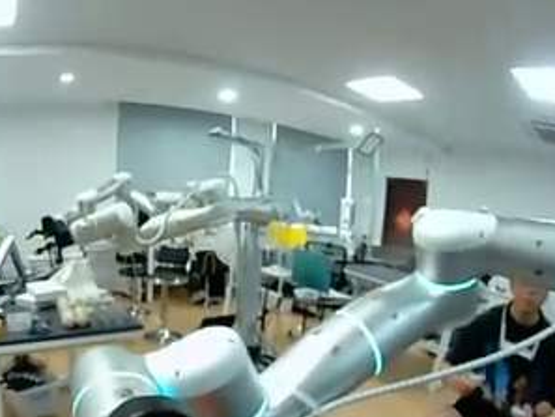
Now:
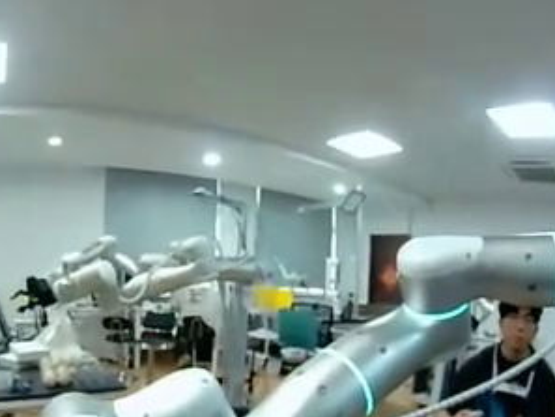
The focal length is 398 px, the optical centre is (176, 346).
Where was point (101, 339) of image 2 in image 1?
[115, 273]
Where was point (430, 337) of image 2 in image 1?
[440, 306]
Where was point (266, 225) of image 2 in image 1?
[281, 160]
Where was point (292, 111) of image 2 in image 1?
[311, 52]
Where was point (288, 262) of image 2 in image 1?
[303, 199]
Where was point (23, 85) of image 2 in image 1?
[33, 27]
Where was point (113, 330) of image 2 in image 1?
[126, 264]
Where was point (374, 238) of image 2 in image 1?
[390, 181]
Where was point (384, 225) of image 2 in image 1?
[400, 168]
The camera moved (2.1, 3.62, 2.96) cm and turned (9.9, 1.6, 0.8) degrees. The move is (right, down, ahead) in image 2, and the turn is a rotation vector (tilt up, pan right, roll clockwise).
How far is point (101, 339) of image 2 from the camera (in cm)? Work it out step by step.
Match in image 1: (115, 273)
Lens distortion: small
Corrected for the turn = (115, 273) rotated by (-9.9, -1.6, -0.8) degrees = (104, 343)
Shift in y = 343 − 339 = 4 px, too small to triangulate
Depth ≈ 472.4 cm
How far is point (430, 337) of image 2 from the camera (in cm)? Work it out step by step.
Match in image 1: (440, 306)
Lens distortion: too large to triangulate
Depth ≈ 44.3 cm
